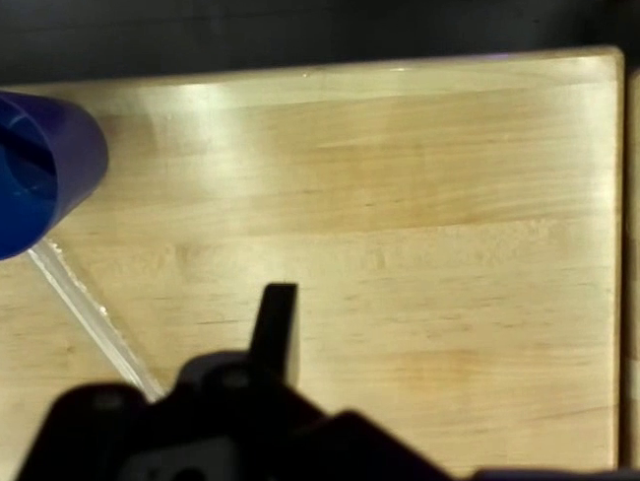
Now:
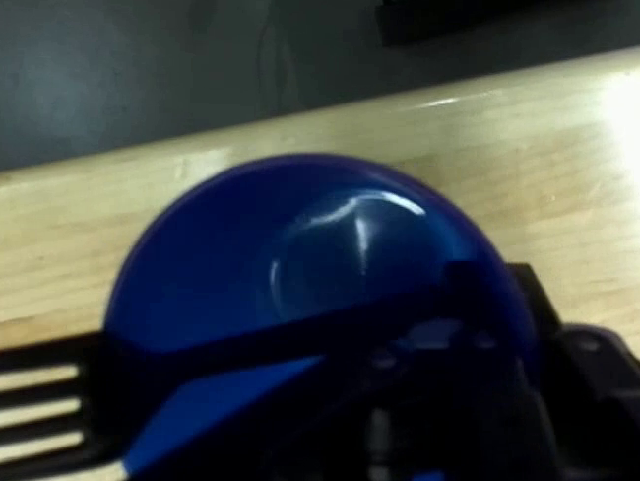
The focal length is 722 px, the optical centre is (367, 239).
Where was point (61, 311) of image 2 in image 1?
out of view
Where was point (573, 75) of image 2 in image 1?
[194, 82]
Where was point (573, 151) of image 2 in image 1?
[192, 123]
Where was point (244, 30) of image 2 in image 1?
out of view
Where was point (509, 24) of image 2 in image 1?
out of view
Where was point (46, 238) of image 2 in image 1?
out of view
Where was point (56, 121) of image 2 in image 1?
out of view
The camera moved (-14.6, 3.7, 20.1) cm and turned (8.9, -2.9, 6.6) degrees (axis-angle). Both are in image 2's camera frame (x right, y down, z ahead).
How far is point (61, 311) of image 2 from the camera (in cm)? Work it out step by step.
Same point in image 1: out of view, so can't triangulate
Depth: about 23.2 cm
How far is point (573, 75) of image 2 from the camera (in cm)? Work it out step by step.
Same point in image 1: (194, 82)
Lens distortion: small
With the camera's turn undone = (194, 82) rotated by (-8.9, 2.9, -6.6) degrees = (225, 215)
Parallax in x = 225 - 573 = -348 px
Pixels from centre = 225 - 367 = -142 px
Depth = (focal length * move right - pixels from centre * move ahead) / parallax = (722 * (-14.6) - (-142) * 20.1) / (-348) = (-10541.2 - (-2854.2)) / (-348) = -7687 / (-348) = 22.1 cm
